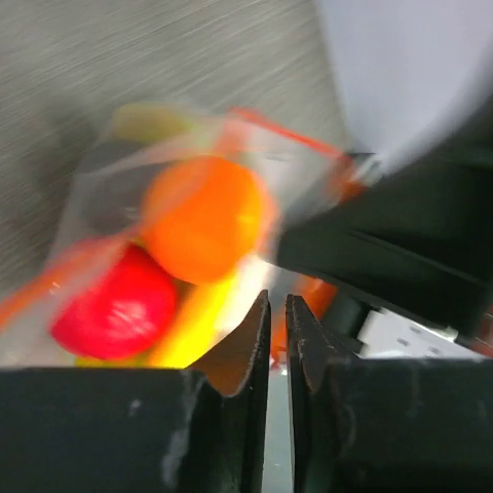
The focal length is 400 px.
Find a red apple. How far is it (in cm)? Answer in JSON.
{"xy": [119, 317], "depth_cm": 25.4}
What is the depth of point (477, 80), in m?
0.489
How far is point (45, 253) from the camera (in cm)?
30.6
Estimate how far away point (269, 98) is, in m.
0.458
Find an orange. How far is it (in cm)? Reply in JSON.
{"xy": [203, 204], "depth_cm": 25.8}
